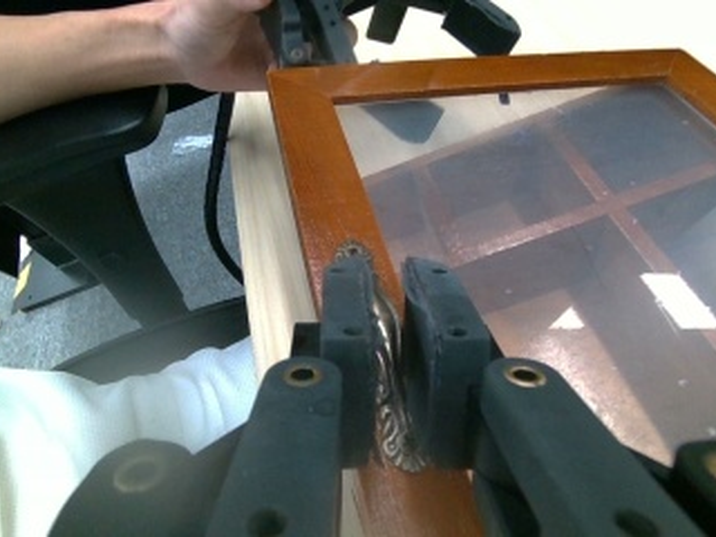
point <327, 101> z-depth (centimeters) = 20.0
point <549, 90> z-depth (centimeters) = 23.2
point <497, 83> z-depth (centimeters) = 22.5
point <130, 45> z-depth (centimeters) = 30.8
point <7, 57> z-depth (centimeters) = 31.5
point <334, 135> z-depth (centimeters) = 18.9
